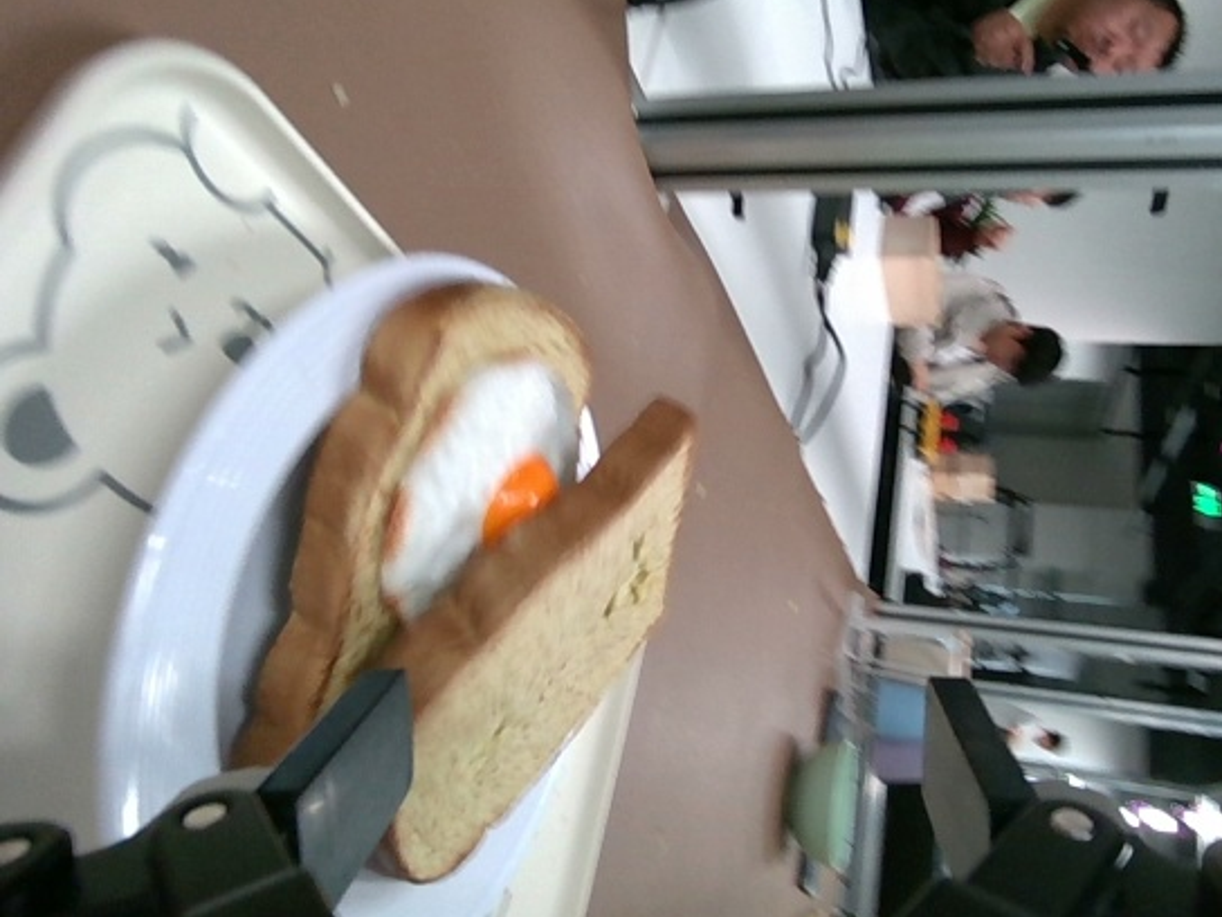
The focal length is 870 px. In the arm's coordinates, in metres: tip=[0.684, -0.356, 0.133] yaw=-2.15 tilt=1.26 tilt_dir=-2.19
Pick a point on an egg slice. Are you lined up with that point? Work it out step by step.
Egg slice: at (497, 455)
Spot straight below the gripper: (136, 640)
Gap right in the image ≈ 0.071 m
Gap up in the image ≈ 0.033 m
Image right, in the arm's axes = (cos(yaw), sin(yaw)) = (cos(-2.15), sin(-2.15)) = (-0.547, -0.837)
Image up, in the arm's axes = (-sin(yaw), cos(yaw)) = (0.837, -0.547)
Move = gap right · image right + gap up · image up = 0.071 · (-0.547, -0.837) + 0.033 · (0.837, -0.547) = (-0.011, -0.077) m
New position = tip + move = (0.684, -0.356) + (-0.011, -0.077) = (0.673, -0.433) m
Length of the move = √((-0.011)² + (-0.077)²) = 0.078 m
Lined up (within 0.02 m)? 0.078 ≥ 0.02, so no
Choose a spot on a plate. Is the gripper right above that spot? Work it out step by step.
Plate: at (207, 596)
Spot straight below the gripper: (136, 640)
Gap right in the image ≈ -0.009 m (measured parallel to the ground, though from here the point appears right of the landing spot)
Gap up in the image ≈ 0.017 m
Image right, in the arm's axes = (cos(yaw), sin(yaw)) = (cos(-2.15), sin(-2.15)) = (-0.547, -0.837)
Image up, in the arm's axes = (-sin(yaw), cos(yaw)) = (0.837, -0.547)
Move = gap right · image right + gap up · image up = -0.009 · (-0.547, -0.837) + 0.017 · (0.837, -0.547) = (0.019, -0.002) m
New position = tip + move = (0.684, -0.356) + (0.019, -0.002) = (0.703, -0.358) m
Length of the move = √(0.019² + (-0.002)²) = 0.019 m
Lined up (within 0.02 m)? 0.019 < 0.02, so yes
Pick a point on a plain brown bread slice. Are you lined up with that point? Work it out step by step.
Plain brown bread slice: at (517, 652)
Spot straight below the gripper: (136, 640)
Gap right in the image ≈ 0.064 m
Gap up in the image ≈ -0.023 m
Image right, in the arm's axes = (cos(yaw), sin(yaw)) = (cos(-2.15), sin(-2.15)) = (-0.547, -0.837)
Image up, in the arm's axes = (-sin(yaw), cos(yaw)) = (0.837, -0.547)
Move = gap right · image right + gap up · image up = 0.064 · (-0.547, -0.837) + (-0.023) · (0.837, -0.547) = (-0.054, -0.041) m
New position = tip + move = (0.684, -0.356) + (-0.054, -0.041) = (0.630, -0.397) m
Length of the move = √((-0.054)² + (-0.041)²) = 0.068 m
Lined up (within 0.02 m)? 0.068 ≥ 0.02, so no
